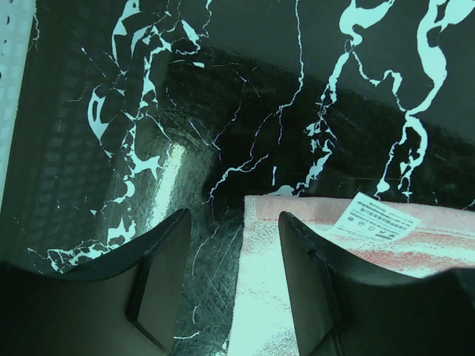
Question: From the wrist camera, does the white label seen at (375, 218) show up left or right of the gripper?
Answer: right

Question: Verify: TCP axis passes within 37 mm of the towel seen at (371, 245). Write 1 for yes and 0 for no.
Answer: 0

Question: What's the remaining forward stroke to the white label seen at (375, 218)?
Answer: 8 mm

